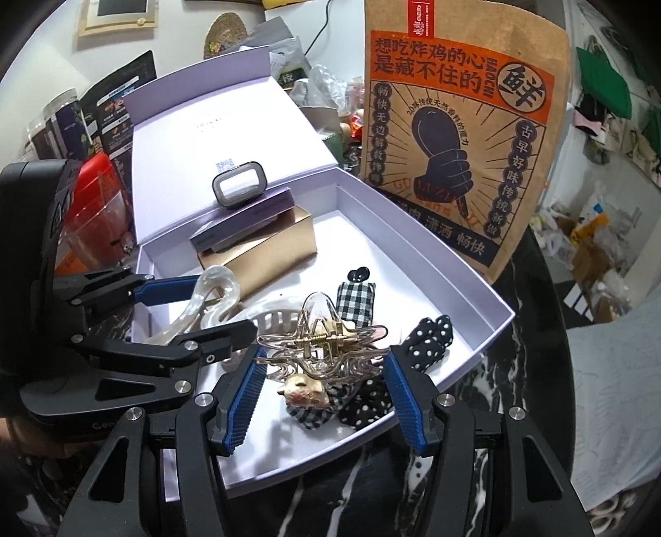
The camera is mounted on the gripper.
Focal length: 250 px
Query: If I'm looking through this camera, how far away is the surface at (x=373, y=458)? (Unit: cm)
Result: 12.8 centimeters
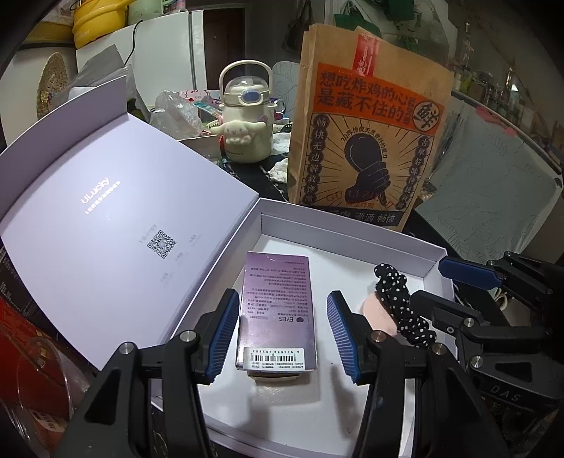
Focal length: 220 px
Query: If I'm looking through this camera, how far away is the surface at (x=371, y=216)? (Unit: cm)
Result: 24.2 centimeters
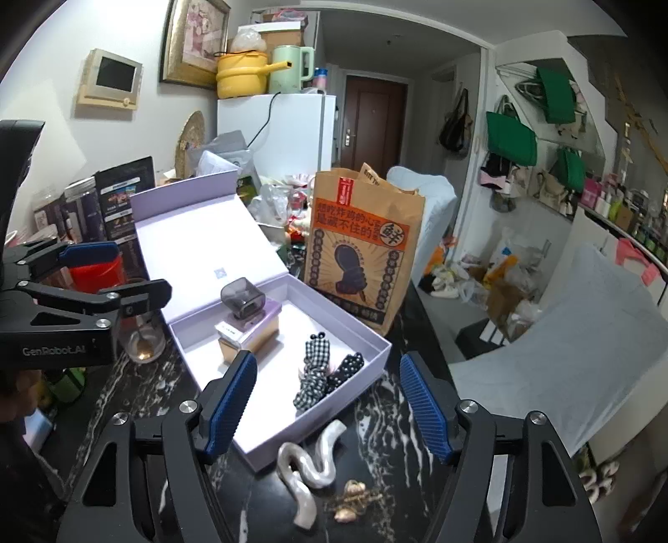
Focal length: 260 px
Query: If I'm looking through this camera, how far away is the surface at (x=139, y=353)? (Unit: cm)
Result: 29.5 centimeters
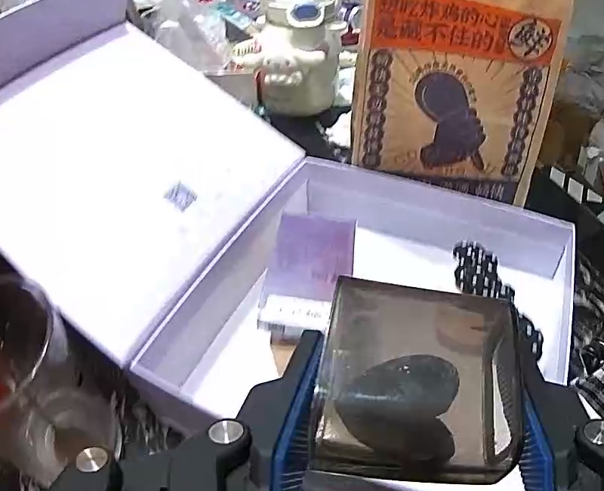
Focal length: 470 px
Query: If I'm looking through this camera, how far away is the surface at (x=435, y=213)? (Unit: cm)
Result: 34.7 centimeters
